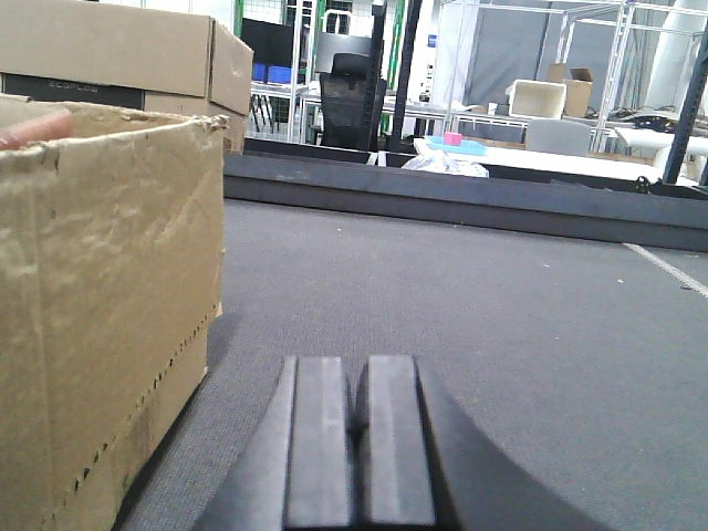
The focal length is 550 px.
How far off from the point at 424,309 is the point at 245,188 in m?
0.59

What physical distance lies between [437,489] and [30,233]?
0.15 metres

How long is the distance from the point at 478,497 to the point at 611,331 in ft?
1.89

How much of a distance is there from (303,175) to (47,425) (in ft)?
2.93

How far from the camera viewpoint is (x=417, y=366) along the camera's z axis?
105 mm

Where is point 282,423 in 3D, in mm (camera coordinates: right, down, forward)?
(-12, 29, 90)

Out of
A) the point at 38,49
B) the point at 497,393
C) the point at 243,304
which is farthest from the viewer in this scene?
the point at 38,49

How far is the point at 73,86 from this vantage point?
101.6cm

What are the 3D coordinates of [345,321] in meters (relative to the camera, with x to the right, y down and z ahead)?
(-0.007, 0.074, 0.548)

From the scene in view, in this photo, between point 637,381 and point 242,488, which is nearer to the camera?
point 242,488

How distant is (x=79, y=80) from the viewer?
1011mm

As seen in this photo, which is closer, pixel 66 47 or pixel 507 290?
pixel 507 290

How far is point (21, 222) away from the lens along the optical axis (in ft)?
0.52

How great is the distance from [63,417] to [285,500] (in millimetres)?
154

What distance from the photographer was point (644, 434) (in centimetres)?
40.8

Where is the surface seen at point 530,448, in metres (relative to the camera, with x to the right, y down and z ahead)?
(0.122, 0.138, 0.379)

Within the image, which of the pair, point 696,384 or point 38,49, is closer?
point 696,384

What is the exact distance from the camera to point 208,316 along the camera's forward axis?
41.0 cm

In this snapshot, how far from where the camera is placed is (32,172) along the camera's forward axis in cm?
17.2

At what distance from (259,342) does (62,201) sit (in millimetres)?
323

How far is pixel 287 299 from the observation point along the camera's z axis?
0.59 m

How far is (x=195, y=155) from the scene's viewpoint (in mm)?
328

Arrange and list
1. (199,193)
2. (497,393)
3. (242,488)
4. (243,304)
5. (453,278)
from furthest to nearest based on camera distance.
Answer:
(453,278) → (243,304) → (497,393) → (199,193) → (242,488)
